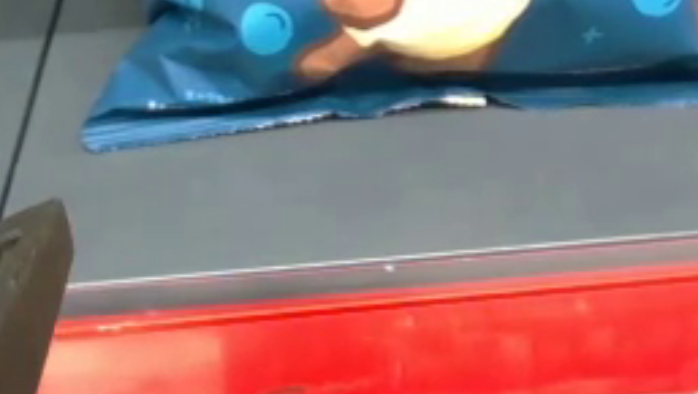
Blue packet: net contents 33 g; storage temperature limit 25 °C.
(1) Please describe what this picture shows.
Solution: The picture shows the lower part of a blue packet with a brown and cream cartoon figure lying on a grey surface, with a bright red strip along the front and a dark brownish object at the left edge.
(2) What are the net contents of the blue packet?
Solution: The net contents of the blue packet are 33 g.
(3) camera to point (305, 164) distance pls
Report lengths in millimetres.
Solution: Looks like 273 millimetres.
(4) what depth is point (90, 387) at
Report lengths in millimetres.
Solution: About 232 millimetres from the camera.
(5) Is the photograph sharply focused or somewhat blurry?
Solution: The photograph is somewhat blurry, with little fine detail visible.
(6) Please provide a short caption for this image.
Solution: Blue packet on a grey surface with red edging
